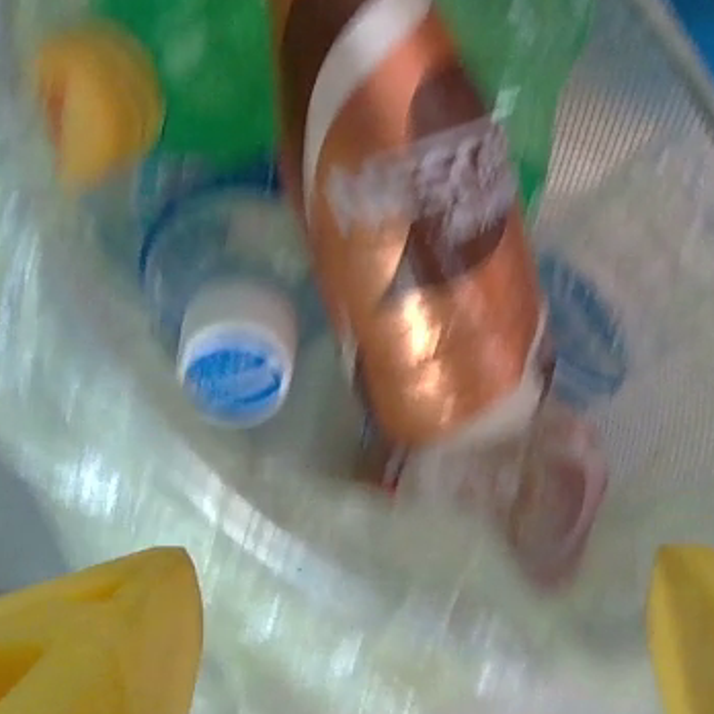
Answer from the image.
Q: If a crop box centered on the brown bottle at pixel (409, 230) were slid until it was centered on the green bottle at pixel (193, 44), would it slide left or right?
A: left
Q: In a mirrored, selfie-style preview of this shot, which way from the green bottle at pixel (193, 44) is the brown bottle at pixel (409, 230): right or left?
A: left
